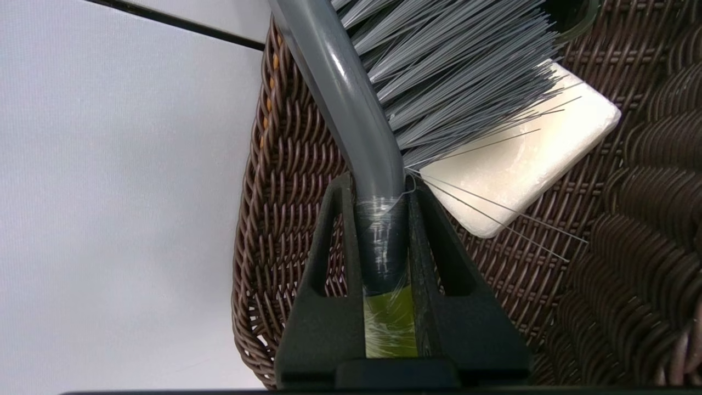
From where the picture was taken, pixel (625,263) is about 13.8 cm away.
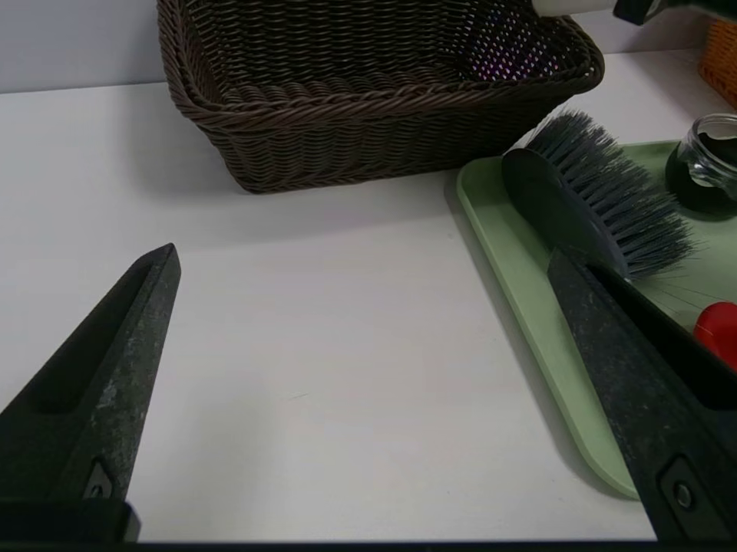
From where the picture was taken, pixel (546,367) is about 30.6 cm away.
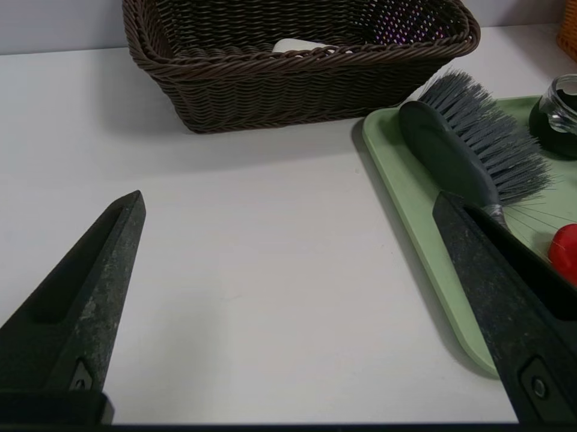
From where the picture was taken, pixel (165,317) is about 26.6 cm away.
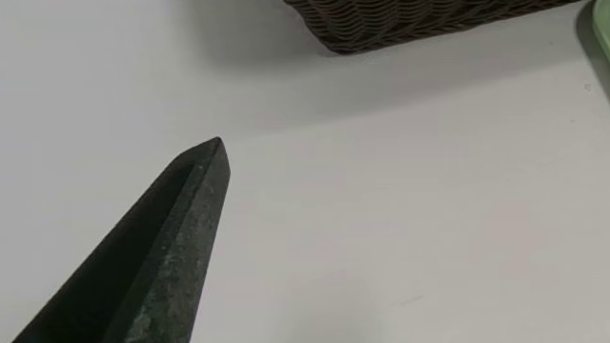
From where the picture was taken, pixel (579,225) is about 30.3 cm away.
